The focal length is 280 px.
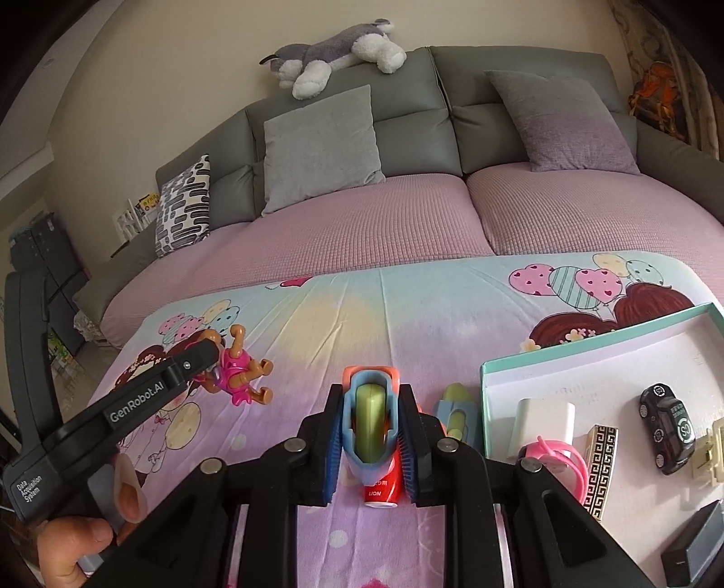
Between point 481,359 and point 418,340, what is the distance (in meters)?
0.063

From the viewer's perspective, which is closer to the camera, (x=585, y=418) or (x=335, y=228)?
(x=585, y=418)

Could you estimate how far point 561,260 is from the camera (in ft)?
0.904

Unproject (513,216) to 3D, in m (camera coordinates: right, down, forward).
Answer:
(0.256, -0.180, 0.416)

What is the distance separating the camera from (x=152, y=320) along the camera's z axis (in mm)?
479

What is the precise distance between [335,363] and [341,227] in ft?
1.138

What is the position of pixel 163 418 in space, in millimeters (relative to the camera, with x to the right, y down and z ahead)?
(-261, 127, 270)

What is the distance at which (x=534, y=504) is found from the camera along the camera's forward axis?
0.046 metres

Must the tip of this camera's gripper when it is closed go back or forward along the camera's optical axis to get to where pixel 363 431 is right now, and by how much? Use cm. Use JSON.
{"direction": "back", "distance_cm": 3.1}

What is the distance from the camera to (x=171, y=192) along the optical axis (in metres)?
0.903

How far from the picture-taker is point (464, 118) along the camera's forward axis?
68.0 cm

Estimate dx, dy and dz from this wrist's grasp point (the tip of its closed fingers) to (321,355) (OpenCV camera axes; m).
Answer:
(-0.047, 0.000, 0.149)

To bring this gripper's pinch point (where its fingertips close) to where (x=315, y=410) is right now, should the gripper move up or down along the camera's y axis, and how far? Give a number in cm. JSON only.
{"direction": "down", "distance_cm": 4.3}

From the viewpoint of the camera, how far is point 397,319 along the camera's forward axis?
0.285 metres

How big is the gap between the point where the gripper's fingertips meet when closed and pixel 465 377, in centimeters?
11.4

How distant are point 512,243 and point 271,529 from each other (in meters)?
0.455

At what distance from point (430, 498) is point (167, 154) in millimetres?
1928

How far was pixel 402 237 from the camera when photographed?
0.445m

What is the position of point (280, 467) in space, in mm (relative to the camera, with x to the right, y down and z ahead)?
(-23, 40, 65)

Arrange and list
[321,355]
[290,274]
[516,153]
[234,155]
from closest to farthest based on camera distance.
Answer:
[321,355]
[290,274]
[516,153]
[234,155]

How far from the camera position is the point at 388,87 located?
695 mm

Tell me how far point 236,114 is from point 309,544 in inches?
56.17

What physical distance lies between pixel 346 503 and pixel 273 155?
3.077ft

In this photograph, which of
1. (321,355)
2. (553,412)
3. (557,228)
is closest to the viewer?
(553,412)

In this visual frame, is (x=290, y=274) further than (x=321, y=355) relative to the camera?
Yes

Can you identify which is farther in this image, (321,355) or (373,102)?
(373,102)

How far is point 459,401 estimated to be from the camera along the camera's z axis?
183 mm
